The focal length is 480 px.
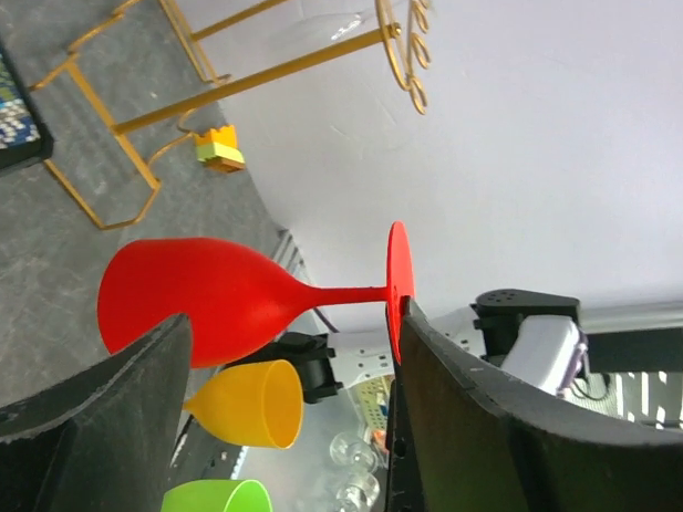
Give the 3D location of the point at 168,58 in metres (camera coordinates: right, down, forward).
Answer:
(-0.238, -0.273, 0.640)

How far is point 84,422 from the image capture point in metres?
0.069

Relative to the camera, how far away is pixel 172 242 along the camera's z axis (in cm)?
27.4

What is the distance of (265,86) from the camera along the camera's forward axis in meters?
0.767

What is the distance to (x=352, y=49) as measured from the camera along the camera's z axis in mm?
384

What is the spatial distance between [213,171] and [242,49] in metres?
0.203

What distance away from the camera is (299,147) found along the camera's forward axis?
820 millimetres

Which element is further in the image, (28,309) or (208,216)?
(208,216)

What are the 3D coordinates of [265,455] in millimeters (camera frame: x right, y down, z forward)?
(-117, 304, 717)

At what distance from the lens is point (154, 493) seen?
0.104 metres

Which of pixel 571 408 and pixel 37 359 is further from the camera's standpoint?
pixel 37 359

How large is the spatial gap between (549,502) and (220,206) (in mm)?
689

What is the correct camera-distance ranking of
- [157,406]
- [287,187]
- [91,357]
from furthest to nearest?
[287,187] → [91,357] → [157,406]

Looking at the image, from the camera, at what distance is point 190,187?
647mm

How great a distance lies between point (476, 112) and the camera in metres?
0.740

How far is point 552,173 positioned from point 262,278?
65.3cm

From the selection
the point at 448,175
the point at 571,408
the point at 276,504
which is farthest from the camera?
the point at 448,175

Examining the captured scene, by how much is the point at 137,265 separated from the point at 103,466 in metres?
0.203

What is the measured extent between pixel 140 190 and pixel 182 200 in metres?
0.080

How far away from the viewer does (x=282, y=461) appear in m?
0.763

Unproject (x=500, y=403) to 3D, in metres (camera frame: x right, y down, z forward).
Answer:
(0.026, 0.025, 0.082)

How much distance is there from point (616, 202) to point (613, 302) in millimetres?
209

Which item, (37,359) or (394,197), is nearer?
(37,359)
